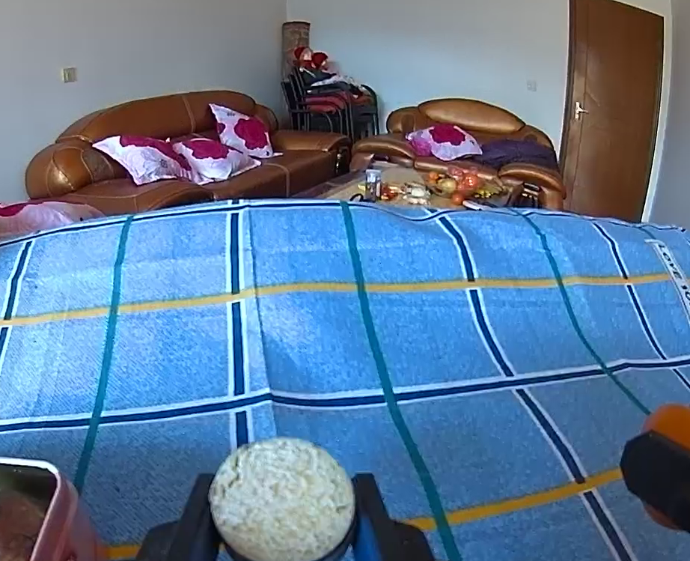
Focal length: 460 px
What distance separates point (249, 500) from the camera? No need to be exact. roughly 9 cm
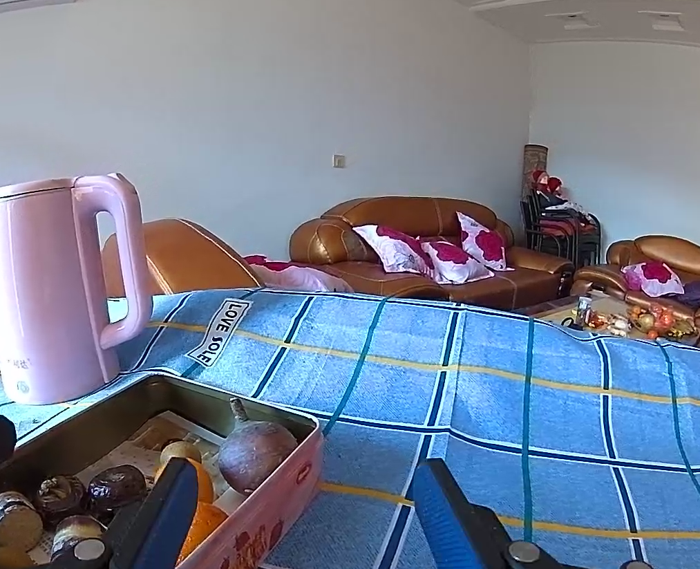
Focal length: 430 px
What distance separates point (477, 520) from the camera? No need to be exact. roughly 8 cm
